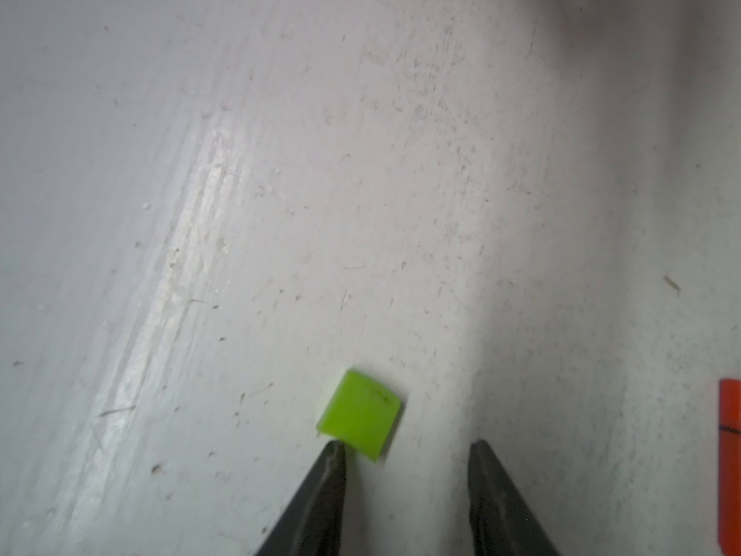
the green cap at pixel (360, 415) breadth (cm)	2.0
